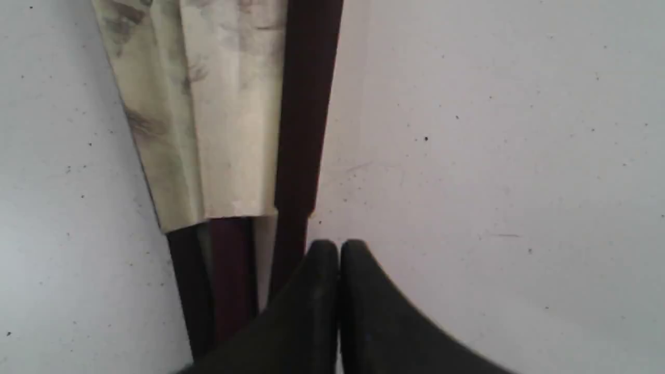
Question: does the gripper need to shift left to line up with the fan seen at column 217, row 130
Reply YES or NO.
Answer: YES.

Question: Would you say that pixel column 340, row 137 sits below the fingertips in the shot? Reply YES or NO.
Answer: NO.

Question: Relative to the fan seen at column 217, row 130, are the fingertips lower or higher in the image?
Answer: Lower.

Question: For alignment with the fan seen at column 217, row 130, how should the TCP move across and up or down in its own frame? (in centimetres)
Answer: 3.6 centimetres left / 2.8 centimetres up.

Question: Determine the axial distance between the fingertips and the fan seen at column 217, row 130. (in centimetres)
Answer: Roughly 3.6 centimetres.

